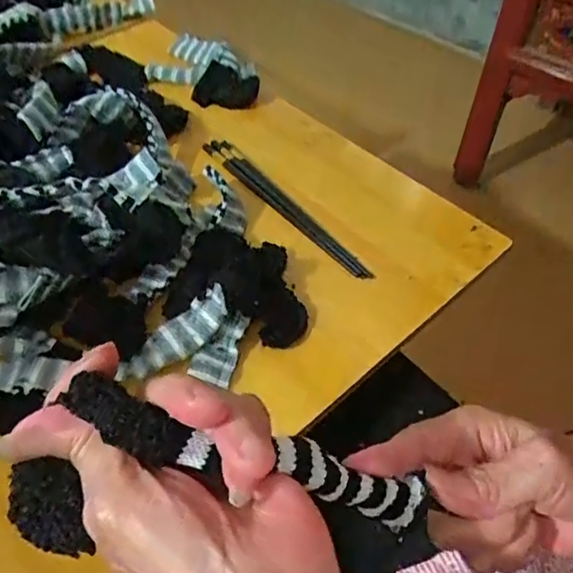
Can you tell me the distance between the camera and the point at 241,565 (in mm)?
171

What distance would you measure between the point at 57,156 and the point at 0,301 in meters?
0.172

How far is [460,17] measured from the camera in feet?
5.639

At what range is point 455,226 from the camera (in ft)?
1.752

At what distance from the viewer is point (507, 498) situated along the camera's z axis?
0.822 ft

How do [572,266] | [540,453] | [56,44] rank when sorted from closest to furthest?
1. [540,453]
2. [56,44]
3. [572,266]

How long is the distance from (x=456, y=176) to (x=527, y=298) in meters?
0.340

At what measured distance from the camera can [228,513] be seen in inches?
7.31

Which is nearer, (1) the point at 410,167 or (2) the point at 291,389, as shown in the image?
(2) the point at 291,389

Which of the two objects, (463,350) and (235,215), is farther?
(463,350)

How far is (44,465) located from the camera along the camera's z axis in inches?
7.95

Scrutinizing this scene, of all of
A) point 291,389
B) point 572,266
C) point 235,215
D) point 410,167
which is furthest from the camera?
point 410,167

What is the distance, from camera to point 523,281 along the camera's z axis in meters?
1.166

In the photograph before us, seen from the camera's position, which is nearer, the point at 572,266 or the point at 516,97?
the point at 516,97

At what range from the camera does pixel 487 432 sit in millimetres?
273

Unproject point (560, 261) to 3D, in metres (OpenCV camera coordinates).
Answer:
(0.557, -0.052, 1.137)

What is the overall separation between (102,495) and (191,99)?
543 millimetres

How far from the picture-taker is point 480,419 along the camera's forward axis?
0.276 m

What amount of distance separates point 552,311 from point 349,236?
87.4cm

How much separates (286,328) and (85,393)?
274 mm

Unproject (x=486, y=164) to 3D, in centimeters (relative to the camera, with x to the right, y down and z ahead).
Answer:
(46.9, -28.6, 130.7)

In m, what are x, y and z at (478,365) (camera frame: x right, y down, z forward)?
(0.457, 0.187, 1.330)

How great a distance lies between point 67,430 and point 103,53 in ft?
1.991
